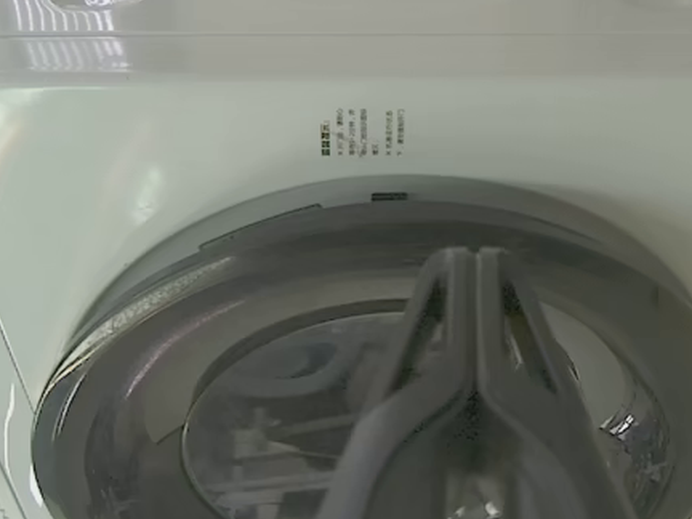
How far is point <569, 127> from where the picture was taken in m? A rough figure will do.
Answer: 0.43 m
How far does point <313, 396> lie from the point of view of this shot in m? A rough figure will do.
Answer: 0.56 m
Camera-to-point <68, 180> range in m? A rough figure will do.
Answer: 0.45 m
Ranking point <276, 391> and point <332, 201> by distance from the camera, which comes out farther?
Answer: point <276, 391>
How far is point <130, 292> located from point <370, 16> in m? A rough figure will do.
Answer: 0.21 m
